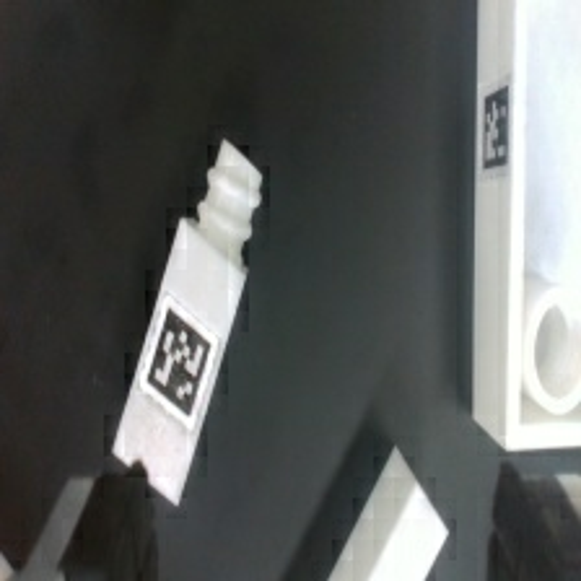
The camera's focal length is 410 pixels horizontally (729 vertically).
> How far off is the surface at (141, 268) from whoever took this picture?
197 millimeters
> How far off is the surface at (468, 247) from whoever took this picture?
208 millimeters
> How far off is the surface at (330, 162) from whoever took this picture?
201 millimeters
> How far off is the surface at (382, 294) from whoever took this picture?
206 millimeters
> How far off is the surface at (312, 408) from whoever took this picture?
206 millimeters
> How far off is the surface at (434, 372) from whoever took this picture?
209 millimeters
